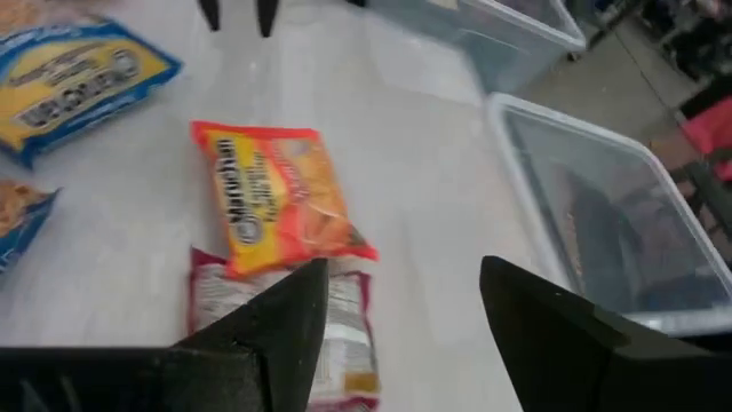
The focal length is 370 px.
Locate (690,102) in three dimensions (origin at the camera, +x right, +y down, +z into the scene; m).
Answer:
(3.558, -1.169, 4.046)

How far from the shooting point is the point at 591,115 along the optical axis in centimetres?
304.3

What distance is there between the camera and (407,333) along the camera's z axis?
0.316 meters

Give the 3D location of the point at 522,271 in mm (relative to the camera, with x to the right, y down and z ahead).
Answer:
(39, 16, 92)

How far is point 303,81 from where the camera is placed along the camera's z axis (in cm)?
40.9

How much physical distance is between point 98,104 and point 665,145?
4.459 m

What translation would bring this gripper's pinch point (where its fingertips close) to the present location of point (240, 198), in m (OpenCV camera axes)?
(-0.100, -0.025, 0.152)

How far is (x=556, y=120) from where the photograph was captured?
0.315 m

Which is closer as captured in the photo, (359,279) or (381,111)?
(359,279)

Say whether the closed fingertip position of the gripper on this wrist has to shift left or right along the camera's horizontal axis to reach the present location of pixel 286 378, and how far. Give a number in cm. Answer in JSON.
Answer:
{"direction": "left", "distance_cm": 2.6}

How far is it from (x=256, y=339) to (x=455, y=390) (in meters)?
0.298

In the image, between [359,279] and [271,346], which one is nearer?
[271,346]

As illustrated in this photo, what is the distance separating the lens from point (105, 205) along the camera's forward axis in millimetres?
254

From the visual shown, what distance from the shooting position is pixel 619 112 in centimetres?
337.2

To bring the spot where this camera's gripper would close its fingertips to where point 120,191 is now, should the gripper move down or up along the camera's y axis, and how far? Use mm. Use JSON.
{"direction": "up", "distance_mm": 30}

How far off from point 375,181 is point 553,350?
0.321 m

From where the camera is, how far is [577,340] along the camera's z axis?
0.064 m

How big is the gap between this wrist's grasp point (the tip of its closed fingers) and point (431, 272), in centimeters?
26.2

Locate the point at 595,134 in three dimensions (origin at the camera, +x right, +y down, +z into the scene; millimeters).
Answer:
(212, -69, 343)

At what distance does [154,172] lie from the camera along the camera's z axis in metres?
0.281

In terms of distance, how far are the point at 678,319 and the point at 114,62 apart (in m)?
0.442

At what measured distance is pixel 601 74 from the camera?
12.013ft

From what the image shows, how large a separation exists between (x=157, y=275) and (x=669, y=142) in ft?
15.254

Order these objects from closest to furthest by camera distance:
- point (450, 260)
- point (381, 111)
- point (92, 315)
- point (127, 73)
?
point (92, 315)
point (127, 73)
point (450, 260)
point (381, 111)

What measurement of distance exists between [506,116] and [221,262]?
23.5cm

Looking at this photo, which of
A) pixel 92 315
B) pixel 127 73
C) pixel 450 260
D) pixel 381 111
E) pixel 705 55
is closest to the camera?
pixel 92 315

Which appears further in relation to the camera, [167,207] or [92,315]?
[167,207]
